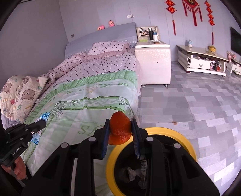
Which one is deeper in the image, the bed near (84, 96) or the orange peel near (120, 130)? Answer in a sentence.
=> From the camera's viewpoint, the farther of the orange peel near (120, 130) and the bed near (84, 96) is the bed.
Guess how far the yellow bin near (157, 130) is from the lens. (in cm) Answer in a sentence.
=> The yellow bin near (157, 130) appears at a camera distance of 28.3 centimeters.
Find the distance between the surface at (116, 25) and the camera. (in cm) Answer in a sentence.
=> The surface at (116, 25) has a depth from the camera of 164.8 centimeters.
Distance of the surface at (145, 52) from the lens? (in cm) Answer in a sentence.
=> The surface at (145, 52) has a depth from the camera of 102.7 centimeters.
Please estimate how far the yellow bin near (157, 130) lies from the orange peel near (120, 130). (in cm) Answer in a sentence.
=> The estimated distance from the orange peel near (120, 130) to the yellow bin near (157, 130) is 22.7 centimeters.
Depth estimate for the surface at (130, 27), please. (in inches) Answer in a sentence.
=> In this image, the depth of the surface at (130, 27) is roughly 60.5 inches.
